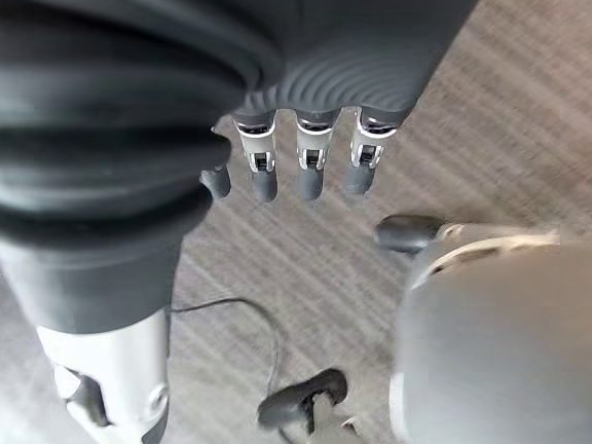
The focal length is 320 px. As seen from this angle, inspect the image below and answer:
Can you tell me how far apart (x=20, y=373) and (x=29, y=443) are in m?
0.26

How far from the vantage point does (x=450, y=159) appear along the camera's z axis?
0.58 m

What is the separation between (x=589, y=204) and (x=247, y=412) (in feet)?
2.52

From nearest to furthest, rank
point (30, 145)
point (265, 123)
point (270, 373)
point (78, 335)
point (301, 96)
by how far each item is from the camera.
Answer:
point (30, 145)
point (78, 335)
point (301, 96)
point (265, 123)
point (270, 373)

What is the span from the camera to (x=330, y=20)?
2.90 inches

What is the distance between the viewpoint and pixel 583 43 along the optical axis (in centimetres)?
53.4

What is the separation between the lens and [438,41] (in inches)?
3.51

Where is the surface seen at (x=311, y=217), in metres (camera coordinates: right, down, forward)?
(0.030, -0.008, 0.620)

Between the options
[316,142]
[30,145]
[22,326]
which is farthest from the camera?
[22,326]

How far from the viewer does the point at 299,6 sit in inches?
2.64

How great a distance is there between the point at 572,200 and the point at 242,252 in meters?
0.59

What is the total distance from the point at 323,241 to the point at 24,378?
100.9 centimetres

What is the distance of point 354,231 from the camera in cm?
60.7

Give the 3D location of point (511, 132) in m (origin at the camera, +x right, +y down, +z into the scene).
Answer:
(0.356, -0.148, 0.565)

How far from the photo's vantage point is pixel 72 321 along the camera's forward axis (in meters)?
0.07

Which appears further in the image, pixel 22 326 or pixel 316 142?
pixel 22 326

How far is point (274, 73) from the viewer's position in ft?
0.27

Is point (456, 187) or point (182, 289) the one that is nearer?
point (456, 187)

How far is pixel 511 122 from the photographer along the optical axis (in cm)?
56.4

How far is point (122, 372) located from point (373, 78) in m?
0.10

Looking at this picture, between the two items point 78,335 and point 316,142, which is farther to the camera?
point 316,142

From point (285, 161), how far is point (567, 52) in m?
0.48

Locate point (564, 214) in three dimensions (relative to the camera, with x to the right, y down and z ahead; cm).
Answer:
(45.0, -1.2, 56.7)
